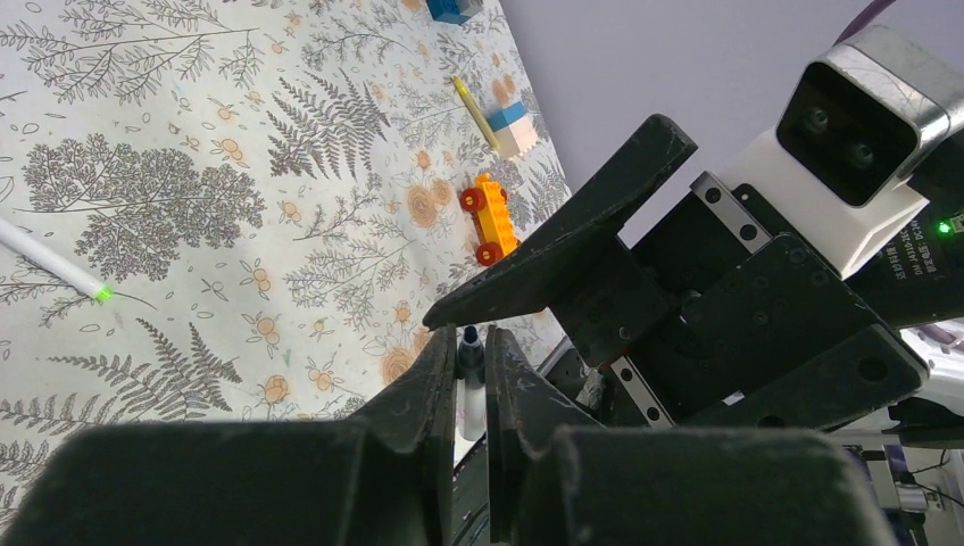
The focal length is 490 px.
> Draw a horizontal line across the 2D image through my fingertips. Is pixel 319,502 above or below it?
Below.
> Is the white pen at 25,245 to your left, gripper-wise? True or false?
True.
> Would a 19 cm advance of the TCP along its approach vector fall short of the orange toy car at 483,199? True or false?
True.
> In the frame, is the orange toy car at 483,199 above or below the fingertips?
Above.
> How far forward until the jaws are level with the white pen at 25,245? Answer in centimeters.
8.6 cm.
